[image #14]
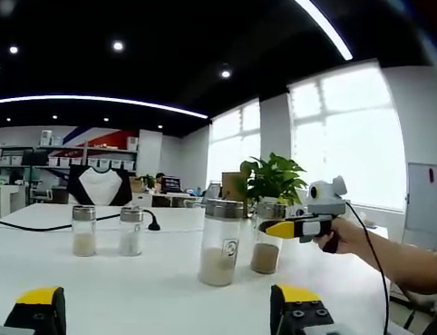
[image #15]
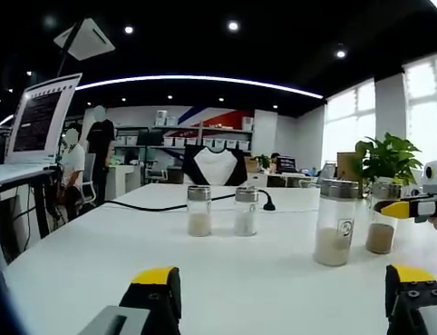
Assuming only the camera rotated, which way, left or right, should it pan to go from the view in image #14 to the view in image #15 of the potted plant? Left.
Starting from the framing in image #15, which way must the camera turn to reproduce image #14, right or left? Right.
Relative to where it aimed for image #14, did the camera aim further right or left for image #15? Left.
